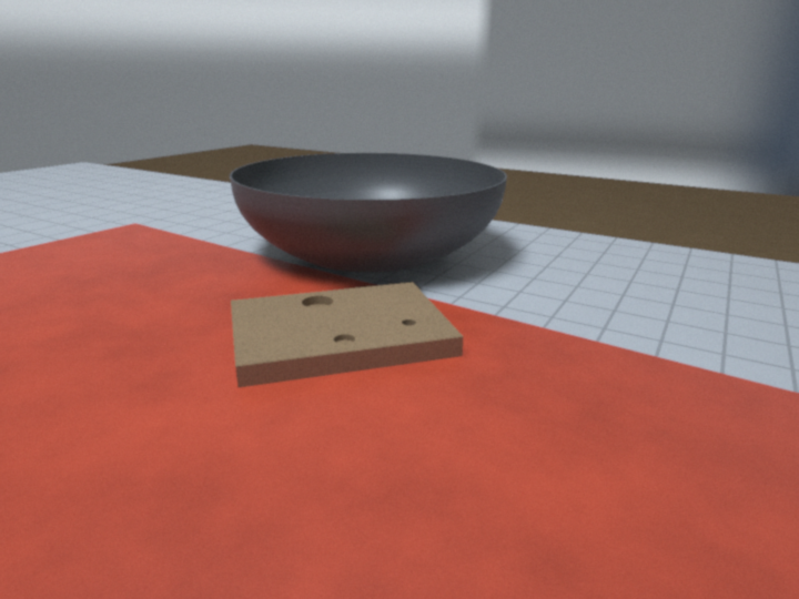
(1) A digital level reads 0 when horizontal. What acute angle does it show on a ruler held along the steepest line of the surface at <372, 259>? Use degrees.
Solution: 42 degrees
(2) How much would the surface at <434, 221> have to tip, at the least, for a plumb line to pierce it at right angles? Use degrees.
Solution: 78 degrees
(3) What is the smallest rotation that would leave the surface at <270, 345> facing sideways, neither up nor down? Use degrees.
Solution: 90 degrees
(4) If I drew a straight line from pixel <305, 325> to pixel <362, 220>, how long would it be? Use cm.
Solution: 9.1 centimeters
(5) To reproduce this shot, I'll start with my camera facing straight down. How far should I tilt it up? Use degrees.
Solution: 68 degrees
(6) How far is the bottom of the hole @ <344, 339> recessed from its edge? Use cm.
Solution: 0.4 centimeters
